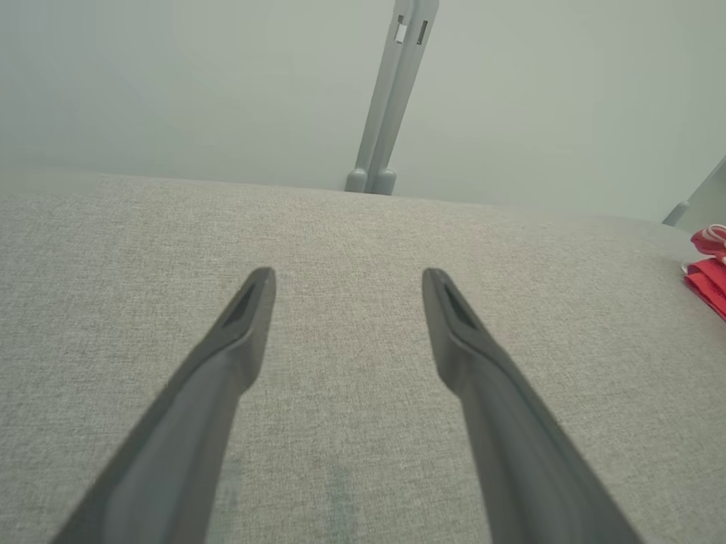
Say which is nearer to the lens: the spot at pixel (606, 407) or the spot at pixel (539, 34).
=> The spot at pixel (606, 407)
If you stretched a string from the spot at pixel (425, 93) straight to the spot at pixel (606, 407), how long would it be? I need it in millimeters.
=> 560mm
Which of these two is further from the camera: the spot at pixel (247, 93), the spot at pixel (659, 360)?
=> The spot at pixel (247, 93)
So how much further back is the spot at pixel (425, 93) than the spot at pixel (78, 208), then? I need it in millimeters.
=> 388mm
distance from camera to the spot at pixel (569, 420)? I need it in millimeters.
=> 221mm
